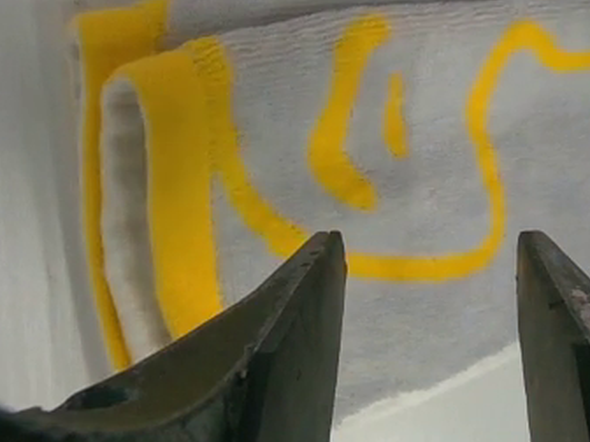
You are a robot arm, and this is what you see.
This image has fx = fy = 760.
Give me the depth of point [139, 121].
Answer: about 7.1in
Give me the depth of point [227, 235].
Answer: about 7.6in
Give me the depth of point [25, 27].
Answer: about 7.0in
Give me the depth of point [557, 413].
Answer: about 3.7in
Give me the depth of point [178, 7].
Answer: about 7.3in
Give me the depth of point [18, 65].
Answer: about 7.0in
